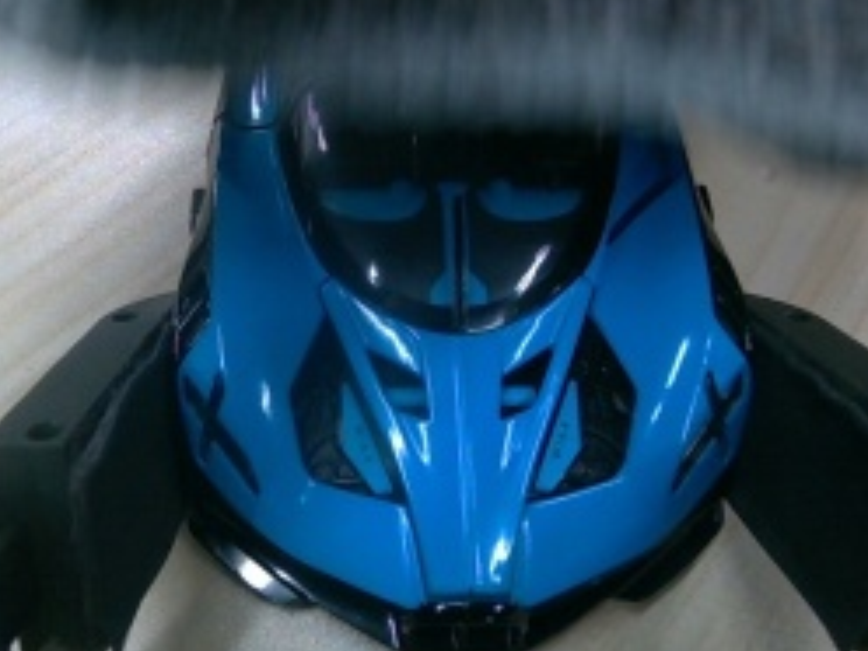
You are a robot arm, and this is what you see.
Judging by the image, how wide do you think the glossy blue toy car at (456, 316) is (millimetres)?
61 mm
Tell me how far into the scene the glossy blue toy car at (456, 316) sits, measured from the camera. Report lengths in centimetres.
8.1 cm
